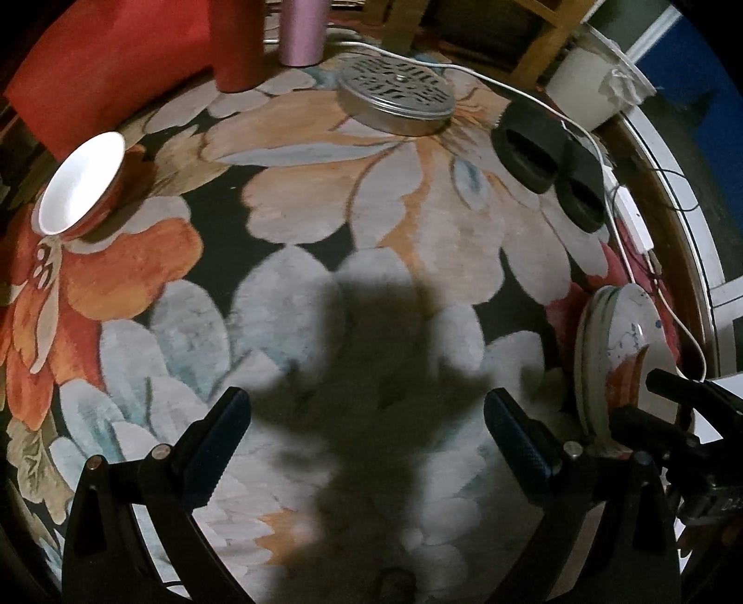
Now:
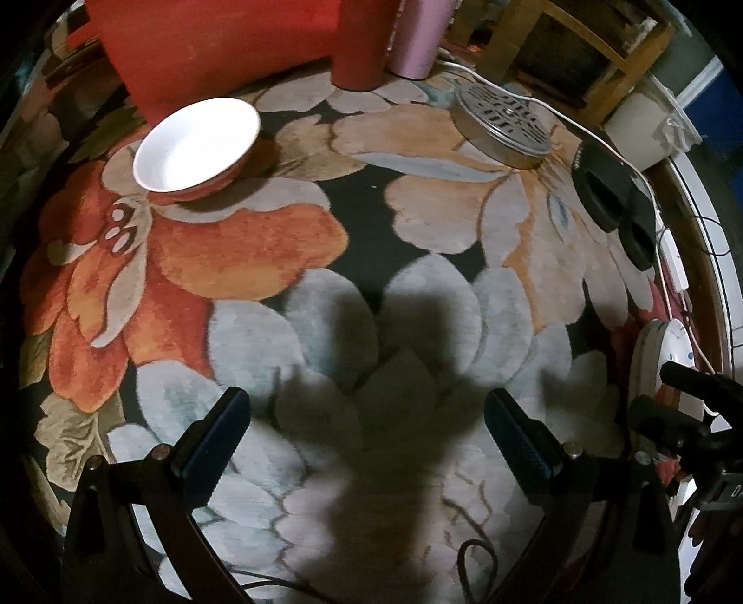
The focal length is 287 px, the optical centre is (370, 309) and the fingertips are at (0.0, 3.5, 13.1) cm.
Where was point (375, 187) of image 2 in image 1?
[234, 188]
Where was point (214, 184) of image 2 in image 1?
[91, 219]
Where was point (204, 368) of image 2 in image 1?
[99, 383]
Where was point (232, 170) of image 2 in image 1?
[104, 202]
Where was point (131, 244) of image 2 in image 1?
[49, 279]
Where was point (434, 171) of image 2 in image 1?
[301, 157]
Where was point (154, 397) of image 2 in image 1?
[72, 412]
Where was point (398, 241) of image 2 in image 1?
[251, 239]
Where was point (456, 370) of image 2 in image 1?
[316, 370]
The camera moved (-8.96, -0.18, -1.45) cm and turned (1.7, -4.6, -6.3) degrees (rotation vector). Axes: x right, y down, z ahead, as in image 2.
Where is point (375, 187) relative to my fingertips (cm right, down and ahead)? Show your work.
In image 1: (234, 188)
Lens distortion: too large to triangulate
Depth ≈ 23.1 cm
Right of the camera ≈ 0.4 cm
Down from the camera ≈ -10.5 cm
Offset = (right, down, depth) − fingertips = (0.4, -10.5, 23.1) − (0.0, 3.5, 13.1) = (0.4, -14.0, 10.0) cm
Is that point where the fingertips would close? no
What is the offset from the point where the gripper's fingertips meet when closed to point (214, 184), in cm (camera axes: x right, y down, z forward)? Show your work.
In image 1: (91, 219)
Lens distortion: too large to triangulate
Depth ≈ 17.1 cm
Right of the camera ≈ -11.3 cm
Down from the camera ≈ -9.1 cm
Offset = (right, down, depth) − fingertips = (-11.3, -9.1, 17.1) − (0.0, 3.5, 13.1) = (-11.3, -12.6, 4.0) cm
Is that point where the fingertips would close? no
